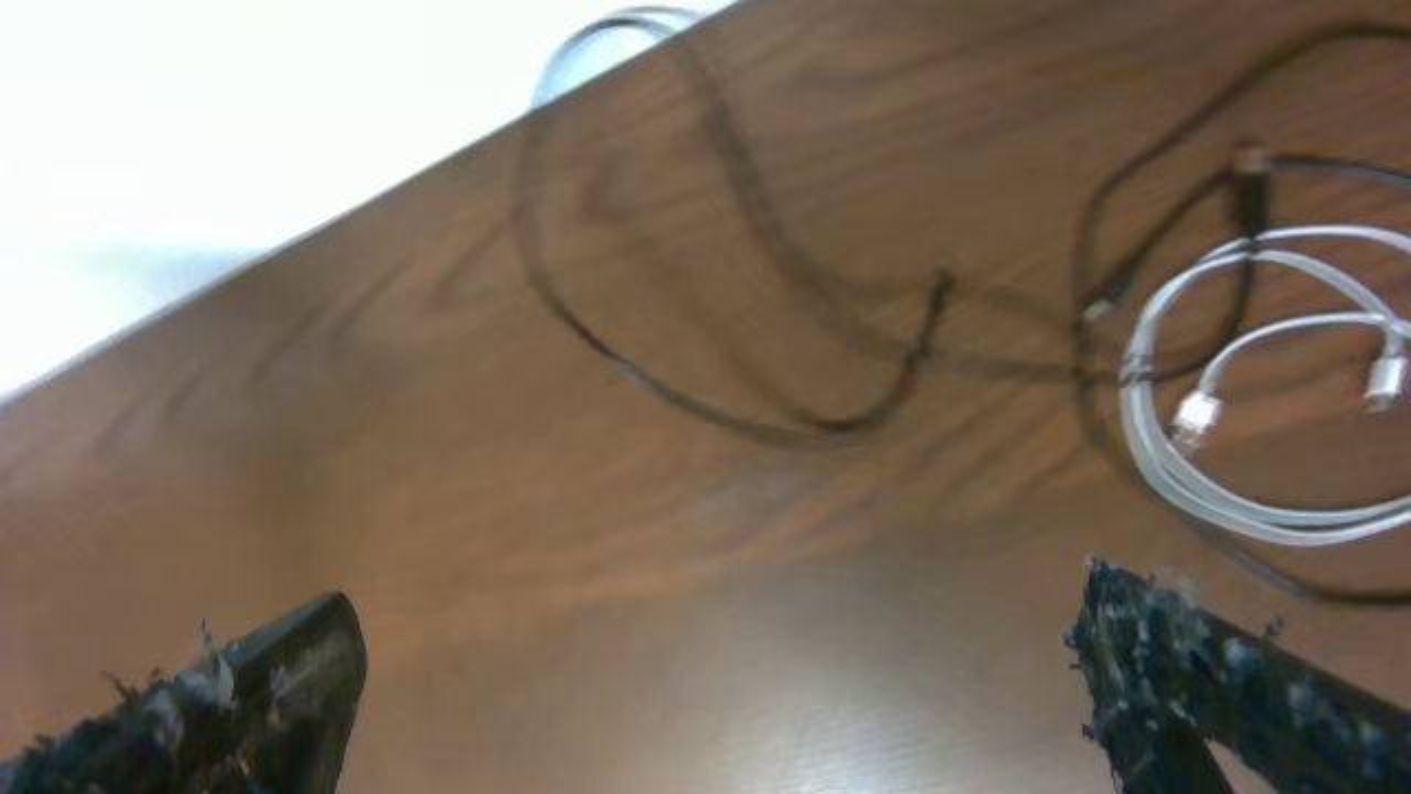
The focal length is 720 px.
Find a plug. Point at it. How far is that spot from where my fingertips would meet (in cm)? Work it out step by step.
Where the fingertips would meet: pixel (697, 656), depth ≈ 9.5 cm
Plug: pixel (1198, 411), depth ≈ 34.8 cm
Forward = object depth − fingertip depth = 34.8 − 9.5 = 25.3 cm
Right of the fingertips ≈ 24.5 cm
Down from the fingertips ≈ -2.6 cm
Total distance = √(forward² + right² + down²) = √(25.3² + 24.5² + (-2.6)²) = 35.3 cm
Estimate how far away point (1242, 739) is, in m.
0.07
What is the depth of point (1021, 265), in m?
0.39
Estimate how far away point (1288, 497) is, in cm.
33.2
